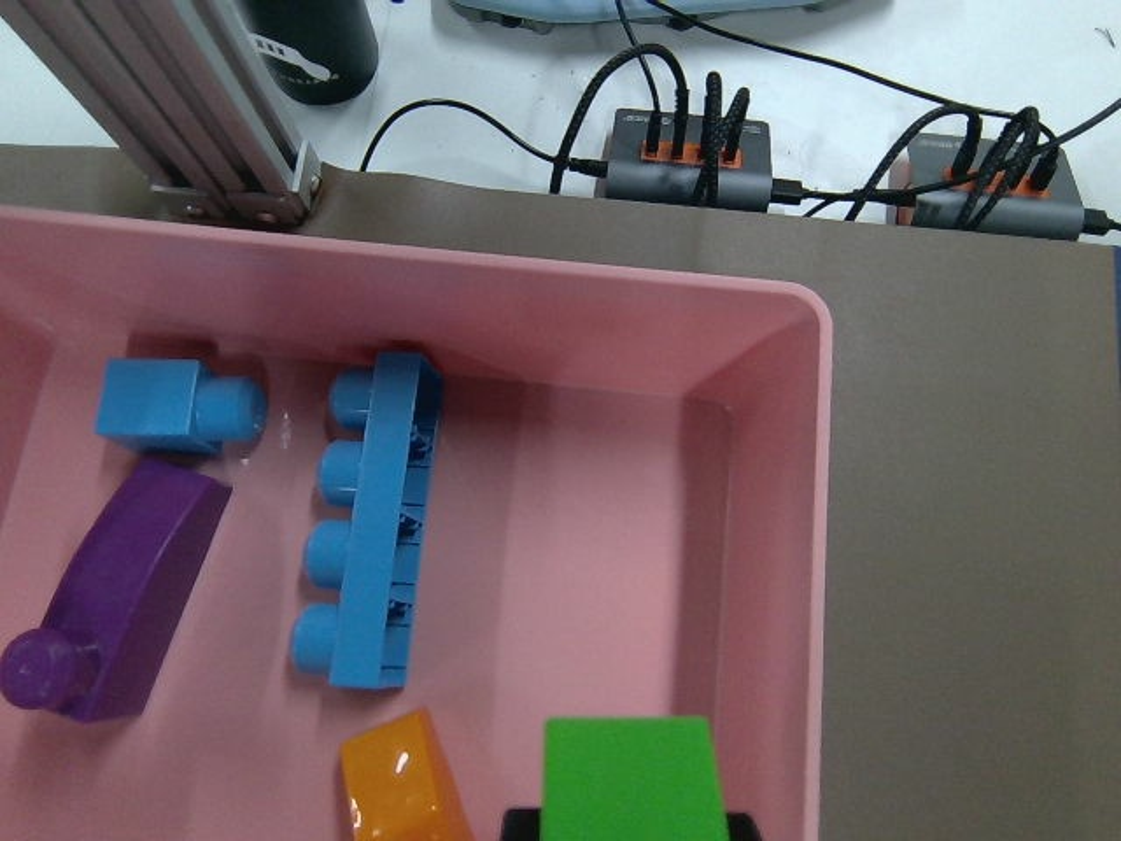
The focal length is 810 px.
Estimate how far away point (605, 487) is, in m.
0.341
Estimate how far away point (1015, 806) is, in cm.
30.8
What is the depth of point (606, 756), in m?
0.147
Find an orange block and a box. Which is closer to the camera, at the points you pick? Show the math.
Orange block: at (398, 780), depth ≈ 29.1 cm
Box: at (624, 552), depth ≈ 33.3 cm
Depths: 29.1 < 33.3
Closer: orange block
